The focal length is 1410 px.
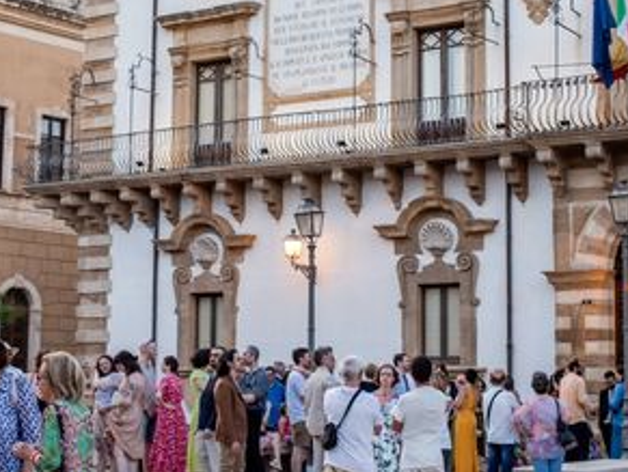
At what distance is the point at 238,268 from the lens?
84.5 ft

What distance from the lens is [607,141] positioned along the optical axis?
21440mm

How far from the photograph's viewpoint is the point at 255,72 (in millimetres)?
26067

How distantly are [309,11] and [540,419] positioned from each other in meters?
11.7

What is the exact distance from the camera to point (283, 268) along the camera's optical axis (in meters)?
25.2

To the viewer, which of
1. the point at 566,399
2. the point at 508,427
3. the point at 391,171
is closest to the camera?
the point at 508,427

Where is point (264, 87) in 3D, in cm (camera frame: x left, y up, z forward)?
(91, 274, 2599)

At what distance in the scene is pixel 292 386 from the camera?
1854 centimetres

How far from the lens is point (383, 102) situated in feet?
80.5

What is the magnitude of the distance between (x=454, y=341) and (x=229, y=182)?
5.12 m

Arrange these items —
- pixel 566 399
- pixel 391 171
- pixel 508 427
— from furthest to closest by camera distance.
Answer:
pixel 391 171 → pixel 566 399 → pixel 508 427

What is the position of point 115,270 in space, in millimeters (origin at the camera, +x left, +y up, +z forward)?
(3840, -667, 27273)

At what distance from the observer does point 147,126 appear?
89.3 ft

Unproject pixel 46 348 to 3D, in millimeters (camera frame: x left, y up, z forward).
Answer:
(6697, -2808, 35287)

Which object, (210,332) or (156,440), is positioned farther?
(210,332)

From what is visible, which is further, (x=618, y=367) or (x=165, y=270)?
(x=165, y=270)

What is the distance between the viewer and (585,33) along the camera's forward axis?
22674mm

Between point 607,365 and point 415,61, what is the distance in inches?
246

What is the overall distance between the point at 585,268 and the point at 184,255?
794 centimetres

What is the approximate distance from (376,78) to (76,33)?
14.5 metres

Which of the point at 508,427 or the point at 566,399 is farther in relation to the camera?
the point at 566,399

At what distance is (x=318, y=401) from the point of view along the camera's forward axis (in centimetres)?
1592

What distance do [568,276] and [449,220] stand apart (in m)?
2.37
